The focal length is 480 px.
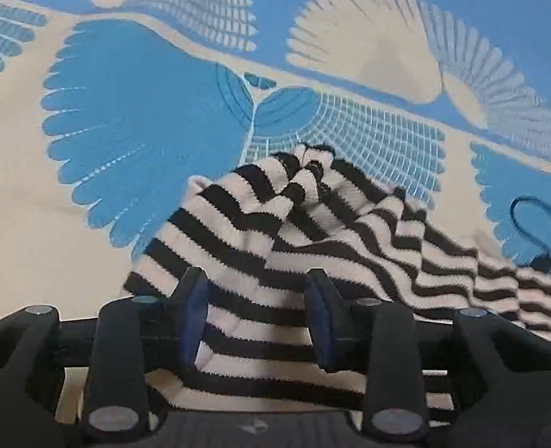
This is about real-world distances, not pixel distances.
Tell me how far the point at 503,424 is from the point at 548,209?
32.0 cm

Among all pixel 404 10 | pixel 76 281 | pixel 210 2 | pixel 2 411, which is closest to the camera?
pixel 2 411

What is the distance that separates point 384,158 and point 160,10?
175 millimetres

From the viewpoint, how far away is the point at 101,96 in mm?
246

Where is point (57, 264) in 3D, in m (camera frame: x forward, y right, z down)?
(0.202, -0.098, 0.020)

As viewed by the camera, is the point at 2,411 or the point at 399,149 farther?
the point at 399,149

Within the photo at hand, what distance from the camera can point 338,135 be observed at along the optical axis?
0.948 ft

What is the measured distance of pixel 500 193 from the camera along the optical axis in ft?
1.03

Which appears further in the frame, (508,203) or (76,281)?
(508,203)

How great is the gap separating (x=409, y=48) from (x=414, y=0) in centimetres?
7.5

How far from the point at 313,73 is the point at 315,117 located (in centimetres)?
3.8

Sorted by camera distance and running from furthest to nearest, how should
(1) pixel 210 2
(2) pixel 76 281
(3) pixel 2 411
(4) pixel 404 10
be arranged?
1. (4) pixel 404 10
2. (1) pixel 210 2
3. (2) pixel 76 281
4. (3) pixel 2 411

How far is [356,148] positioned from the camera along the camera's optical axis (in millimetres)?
288

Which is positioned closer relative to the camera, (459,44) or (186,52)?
(186,52)

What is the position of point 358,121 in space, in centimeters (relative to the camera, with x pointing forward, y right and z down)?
(30.0, 5.3, -6.5)

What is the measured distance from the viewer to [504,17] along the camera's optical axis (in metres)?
0.44

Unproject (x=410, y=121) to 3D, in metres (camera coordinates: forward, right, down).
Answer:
(0.316, 0.093, -0.069)

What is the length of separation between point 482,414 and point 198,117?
0.23m

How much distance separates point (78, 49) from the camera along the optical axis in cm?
25.5

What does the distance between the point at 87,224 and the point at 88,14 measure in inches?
5.72

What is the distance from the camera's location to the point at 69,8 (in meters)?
0.27

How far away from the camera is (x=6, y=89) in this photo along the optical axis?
0.23 meters

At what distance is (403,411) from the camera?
0.07 m
